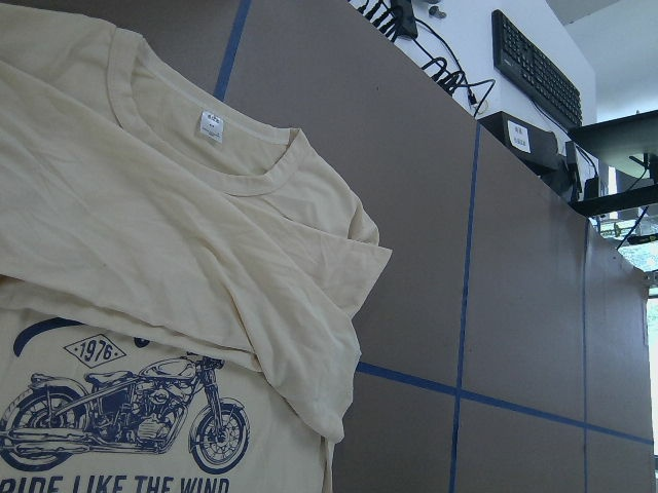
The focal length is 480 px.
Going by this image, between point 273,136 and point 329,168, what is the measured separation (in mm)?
70

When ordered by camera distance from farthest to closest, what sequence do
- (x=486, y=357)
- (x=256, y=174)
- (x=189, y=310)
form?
(x=486, y=357) > (x=256, y=174) > (x=189, y=310)

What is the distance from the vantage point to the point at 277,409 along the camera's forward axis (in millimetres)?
412

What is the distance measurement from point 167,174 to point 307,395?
0.216m

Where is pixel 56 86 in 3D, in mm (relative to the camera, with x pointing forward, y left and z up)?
(327, 187, 112)

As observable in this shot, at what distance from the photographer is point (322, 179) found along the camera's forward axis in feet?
1.596

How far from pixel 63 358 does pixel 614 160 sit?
39.95 inches

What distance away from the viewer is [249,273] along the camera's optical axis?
410 mm

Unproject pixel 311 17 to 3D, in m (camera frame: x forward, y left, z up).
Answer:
(0.510, 0.020, 0.247)

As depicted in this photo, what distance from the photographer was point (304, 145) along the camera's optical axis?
47.5cm

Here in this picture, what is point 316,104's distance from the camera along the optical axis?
0.497 m

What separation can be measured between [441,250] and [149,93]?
15.45 inches

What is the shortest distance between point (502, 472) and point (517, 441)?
5.9 cm

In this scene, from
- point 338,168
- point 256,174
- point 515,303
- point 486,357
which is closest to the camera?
point 256,174

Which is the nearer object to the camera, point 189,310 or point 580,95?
point 189,310

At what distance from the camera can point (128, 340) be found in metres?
0.336

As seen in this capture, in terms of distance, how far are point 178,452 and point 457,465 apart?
0.364m

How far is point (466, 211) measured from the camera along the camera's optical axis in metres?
0.669

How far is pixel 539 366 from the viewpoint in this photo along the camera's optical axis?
0.752m

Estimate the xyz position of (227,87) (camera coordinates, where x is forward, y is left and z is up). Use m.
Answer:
(0.424, 0.090, 0.143)

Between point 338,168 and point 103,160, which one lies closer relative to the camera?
point 103,160

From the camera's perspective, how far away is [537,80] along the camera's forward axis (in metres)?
1.131

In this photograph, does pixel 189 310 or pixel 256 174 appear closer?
pixel 189 310
